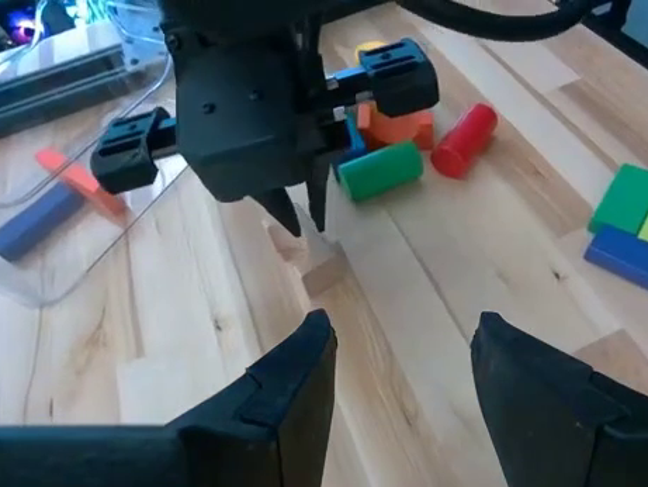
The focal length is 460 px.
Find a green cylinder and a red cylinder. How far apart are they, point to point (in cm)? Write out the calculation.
Green cylinder: at (380, 169), depth ≈ 34.7 cm
Red cylinder: at (464, 138), depth ≈ 35.1 cm
Gap in the image plane ≈ 7.0 cm
Depth gap = 35.1 - 34.7 = 0.4 cm
Total distance = √(gap in the image plane² + depth gap²) = √(7.0² + 0.4²) = 7.0 cm
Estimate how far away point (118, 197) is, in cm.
38.2
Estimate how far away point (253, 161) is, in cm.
17.8
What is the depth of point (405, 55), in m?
0.23
